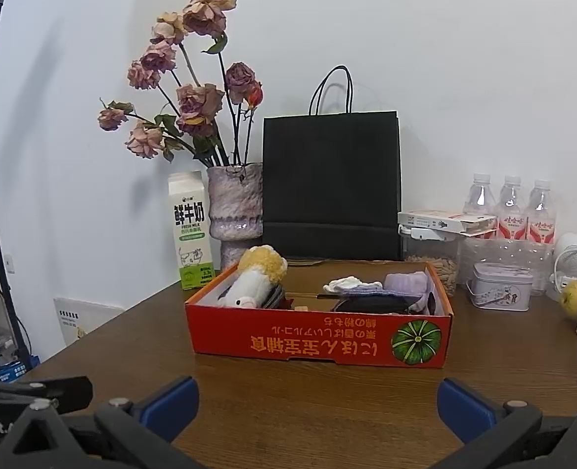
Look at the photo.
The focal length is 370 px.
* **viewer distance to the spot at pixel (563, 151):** 56cm.
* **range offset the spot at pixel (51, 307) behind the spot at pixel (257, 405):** 89cm.
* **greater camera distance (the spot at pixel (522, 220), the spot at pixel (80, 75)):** The spot at pixel (80, 75).
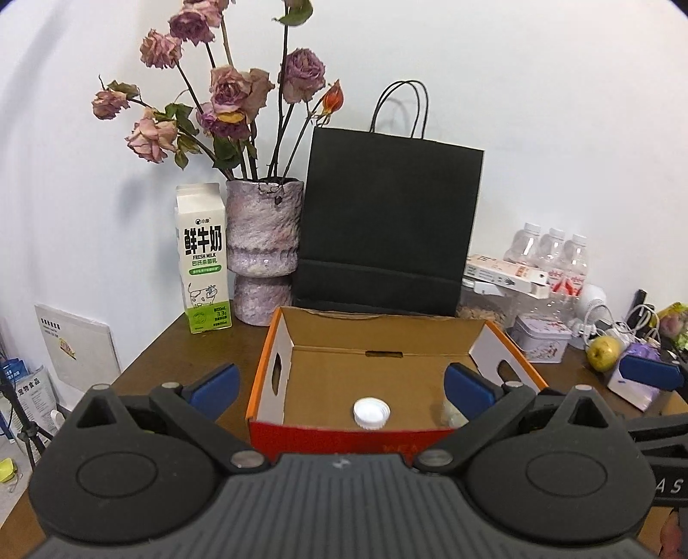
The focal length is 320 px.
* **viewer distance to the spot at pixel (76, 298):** 70cm.
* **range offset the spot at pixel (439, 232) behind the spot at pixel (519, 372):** 8cm.
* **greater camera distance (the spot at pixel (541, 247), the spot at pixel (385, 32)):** The spot at pixel (541, 247).
